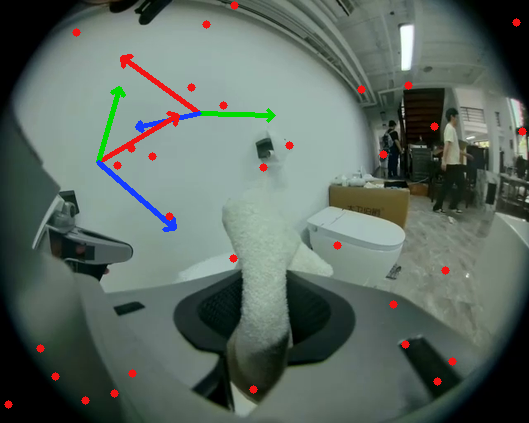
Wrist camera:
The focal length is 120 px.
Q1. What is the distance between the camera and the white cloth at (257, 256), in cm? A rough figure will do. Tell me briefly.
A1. The white cloth at (257, 256) sits about 9cm away.

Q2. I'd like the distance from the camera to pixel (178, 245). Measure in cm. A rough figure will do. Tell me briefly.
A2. It's 53cm away.

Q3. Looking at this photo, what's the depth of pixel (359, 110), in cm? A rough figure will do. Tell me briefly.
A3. It's about 222cm away.

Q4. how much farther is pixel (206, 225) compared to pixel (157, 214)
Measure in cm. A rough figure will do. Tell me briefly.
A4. 14cm farther.

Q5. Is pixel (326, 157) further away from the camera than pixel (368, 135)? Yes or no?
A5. no

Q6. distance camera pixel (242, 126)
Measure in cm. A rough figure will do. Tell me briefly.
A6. Approximately 65cm.

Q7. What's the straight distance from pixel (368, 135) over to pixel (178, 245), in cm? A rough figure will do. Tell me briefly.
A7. Around 471cm, point to point.

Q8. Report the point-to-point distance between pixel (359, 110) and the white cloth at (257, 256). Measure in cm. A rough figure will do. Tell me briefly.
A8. That's roughly 407cm.

